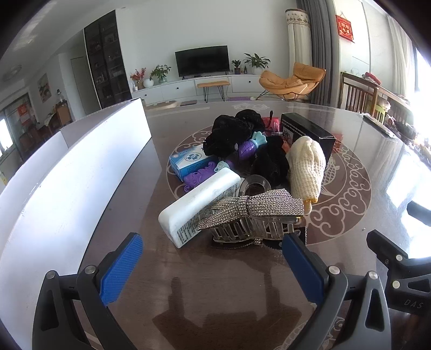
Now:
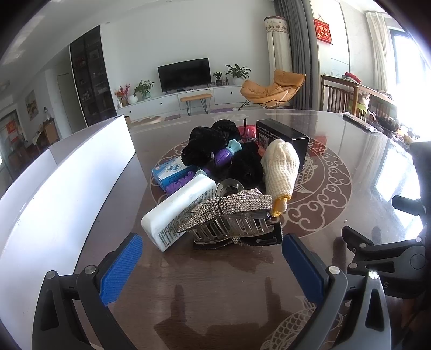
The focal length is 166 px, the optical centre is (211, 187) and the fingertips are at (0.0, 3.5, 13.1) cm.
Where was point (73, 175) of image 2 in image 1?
[85, 160]
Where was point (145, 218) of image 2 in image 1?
[164, 213]
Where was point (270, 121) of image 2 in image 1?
[295, 116]
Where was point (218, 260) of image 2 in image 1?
[234, 259]
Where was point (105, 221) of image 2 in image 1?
[116, 209]
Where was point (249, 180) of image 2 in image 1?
[274, 177]
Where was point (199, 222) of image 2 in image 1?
[223, 221]
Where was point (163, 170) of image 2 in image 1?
[182, 158]
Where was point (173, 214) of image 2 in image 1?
[194, 211]
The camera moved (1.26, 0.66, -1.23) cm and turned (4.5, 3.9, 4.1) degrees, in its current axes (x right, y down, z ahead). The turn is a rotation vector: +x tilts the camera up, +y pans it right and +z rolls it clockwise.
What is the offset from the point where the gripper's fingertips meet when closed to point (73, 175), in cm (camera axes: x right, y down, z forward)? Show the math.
Same point in image 1: (85, 160)
Lens distortion: too large to triangulate
Estimated depth ≈ 16.4 cm
Right of the camera ≈ -18.2 cm
Down from the camera ≈ -1.6 cm
Offset = (right, down, depth) - fingertips = (-18.2, -1.6, 16.4) - (0.0, 3.5, 13.1) = (-18.2, -5.1, 3.3) cm
Is that point where the fingertips would close? no
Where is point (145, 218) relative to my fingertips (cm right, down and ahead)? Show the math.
Same point in image 1: (164, 213)
Lens distortion: small
Without the rotation = (164, 213) rotated by (-4.5, -3.9, -4.1) degrees = (153, 231)
Parallax in y = 231 - 218 = 13 px
Pixels from centre = 231 - 187 = 44 px
Depth = (focal length × move down - pixels from centre × move ahead) / parallax = (166 × 0.66 - 44 × (-1.23)) / 13 = (109.56 - (-54.12)) / 13 = 163.68 / 13 = 12.6 cm
Right of the camera ≈ -5.3 cm
Down from the camera ≈ 2.5 cm
Offset = (right, down, depth) - fingertips = (-5.3, 2.5, 12.6) - (0.0, 3.5, 13.1) = (-5.3, -1.0, -0.5) cm
Is that point where the fingertips would close? no
